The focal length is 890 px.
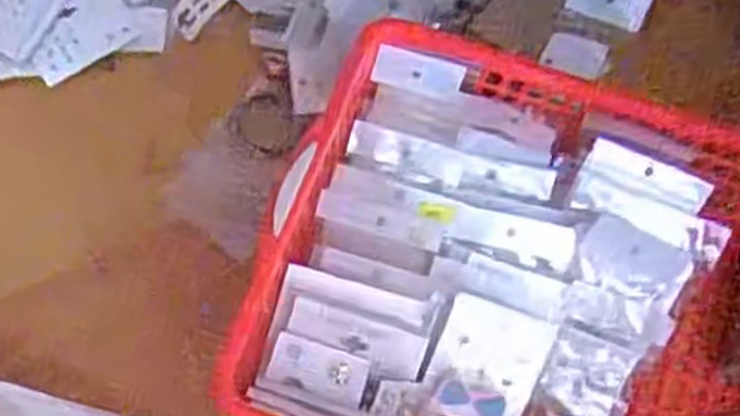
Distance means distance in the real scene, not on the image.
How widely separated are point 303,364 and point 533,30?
346 millimetres

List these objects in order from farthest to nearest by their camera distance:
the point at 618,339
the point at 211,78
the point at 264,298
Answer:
the point at 211,78, the point at 618,339, the point at 264,298

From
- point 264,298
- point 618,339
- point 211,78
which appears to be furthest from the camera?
point 211,78

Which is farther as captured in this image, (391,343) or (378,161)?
(378,161)

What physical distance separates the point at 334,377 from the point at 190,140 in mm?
228

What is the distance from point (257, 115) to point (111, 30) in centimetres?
13.4

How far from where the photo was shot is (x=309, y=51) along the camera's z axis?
687 millimetres

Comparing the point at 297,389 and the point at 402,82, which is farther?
the point at 402,82

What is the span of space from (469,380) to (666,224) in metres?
0.17

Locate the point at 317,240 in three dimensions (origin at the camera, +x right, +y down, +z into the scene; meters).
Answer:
(-0.034, 0.021, 0.563)

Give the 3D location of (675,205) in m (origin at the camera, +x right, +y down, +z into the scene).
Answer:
(0.190, 0.000, 0.608)

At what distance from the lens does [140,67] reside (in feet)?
2.25

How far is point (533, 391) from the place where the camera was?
56.9 cm

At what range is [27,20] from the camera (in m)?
0.68

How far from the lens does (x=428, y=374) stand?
551 millimetres

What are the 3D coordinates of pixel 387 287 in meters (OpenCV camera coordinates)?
(0.009, 0.049, 0.561)

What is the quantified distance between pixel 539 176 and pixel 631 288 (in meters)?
0.10

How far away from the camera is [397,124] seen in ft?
2.08

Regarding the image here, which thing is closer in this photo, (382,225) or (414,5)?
(382,225)

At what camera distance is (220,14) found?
27.77 inches

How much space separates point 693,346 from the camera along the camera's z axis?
0.63 metres

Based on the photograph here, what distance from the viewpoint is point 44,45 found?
2.202 ft

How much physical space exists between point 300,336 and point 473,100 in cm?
20.3
